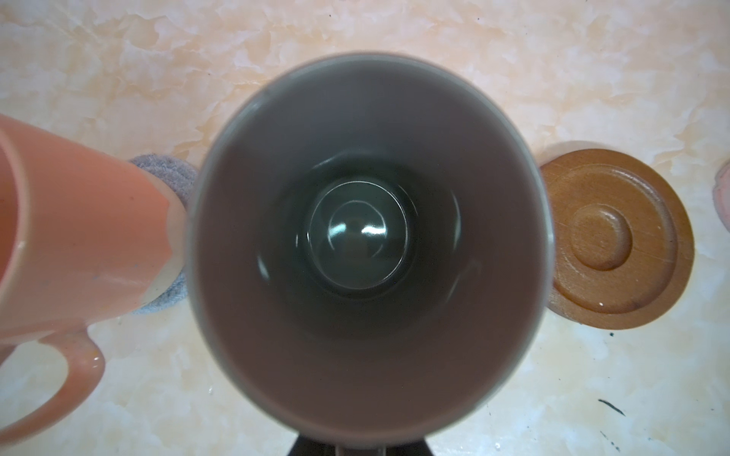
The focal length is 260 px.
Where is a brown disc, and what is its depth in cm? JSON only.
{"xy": [616, 240], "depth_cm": 16.8}
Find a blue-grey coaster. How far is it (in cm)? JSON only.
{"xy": [165, 169], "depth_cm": 18.4}
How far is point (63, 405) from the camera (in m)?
0.114
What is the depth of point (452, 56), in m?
0.193
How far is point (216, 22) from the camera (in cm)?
20.6
